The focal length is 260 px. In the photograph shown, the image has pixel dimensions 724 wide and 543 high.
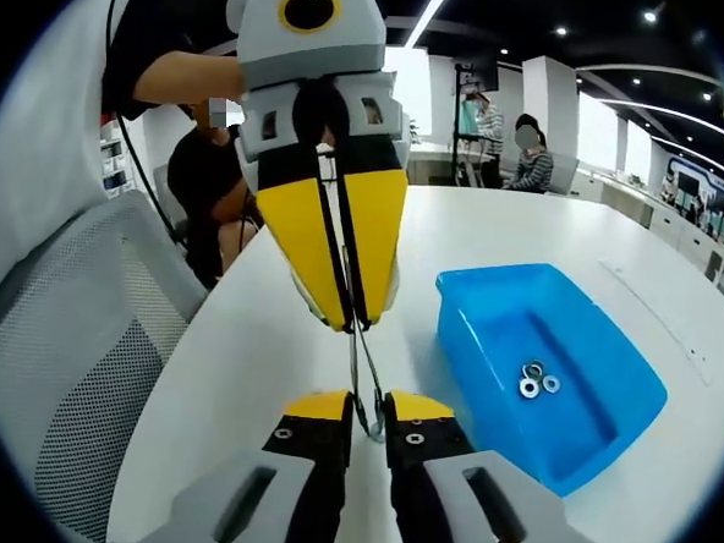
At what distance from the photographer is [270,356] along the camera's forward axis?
7.41 inches

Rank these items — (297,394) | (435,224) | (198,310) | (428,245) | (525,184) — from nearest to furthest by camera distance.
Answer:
(297,394), (198,310), (428,245), (435,224), (525,184)

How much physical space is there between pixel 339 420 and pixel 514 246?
361 millimetres

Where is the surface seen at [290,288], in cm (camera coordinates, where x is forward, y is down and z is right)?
(27.2, 1.8, -7.7)

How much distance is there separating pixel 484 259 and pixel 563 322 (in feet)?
0.495

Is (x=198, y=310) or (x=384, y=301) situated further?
(x=198, y=310)

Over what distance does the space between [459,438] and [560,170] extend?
7.810ft

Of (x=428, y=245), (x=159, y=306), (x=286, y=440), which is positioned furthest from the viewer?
(x=428, y=245)

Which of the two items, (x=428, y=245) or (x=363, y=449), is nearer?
(x=363, y=449)

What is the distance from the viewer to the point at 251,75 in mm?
96

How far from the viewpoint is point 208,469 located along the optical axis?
3.98 inches

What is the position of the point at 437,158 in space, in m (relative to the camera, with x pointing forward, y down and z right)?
(1.923, -0.936, 0.612)

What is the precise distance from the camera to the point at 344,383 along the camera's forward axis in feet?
0.545

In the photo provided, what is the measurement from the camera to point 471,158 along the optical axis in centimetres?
191.4

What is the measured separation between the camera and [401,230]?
396mm

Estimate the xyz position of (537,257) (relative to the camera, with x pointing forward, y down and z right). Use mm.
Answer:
(308, -21, 250)

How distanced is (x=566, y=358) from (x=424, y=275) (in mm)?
173

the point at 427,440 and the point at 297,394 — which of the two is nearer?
the point at 427,440

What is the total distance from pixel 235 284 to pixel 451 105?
14.880 feet

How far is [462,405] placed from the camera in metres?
0.143

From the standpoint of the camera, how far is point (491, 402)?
0.368ft

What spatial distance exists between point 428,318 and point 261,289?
7.05 inches

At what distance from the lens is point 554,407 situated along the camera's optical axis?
0.399 feet
